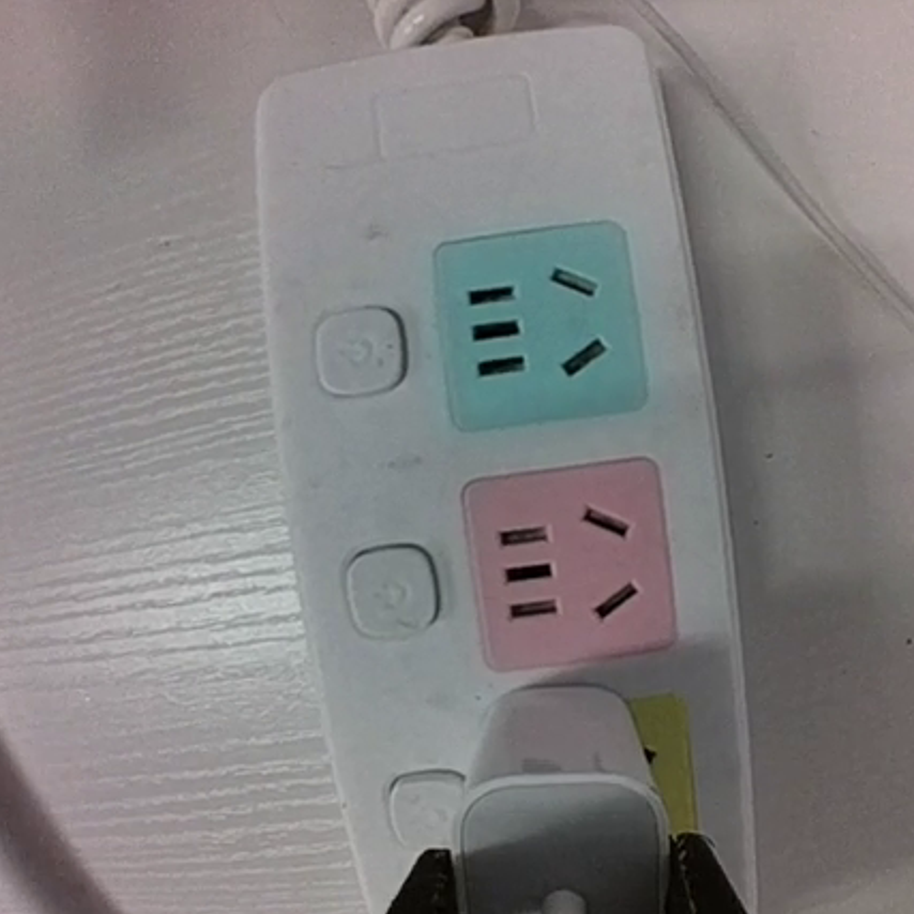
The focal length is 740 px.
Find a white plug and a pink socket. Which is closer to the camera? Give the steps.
White plug: pixel (561, 850), depth ~ 8.8 cm
Pink socket: pixel (561, 566), depth ~ 12.0 cm
Depths: 8.8 < 12.0
Closer: white plug
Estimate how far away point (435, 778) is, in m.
0.121
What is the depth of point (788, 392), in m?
0.140
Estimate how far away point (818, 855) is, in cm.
14.7
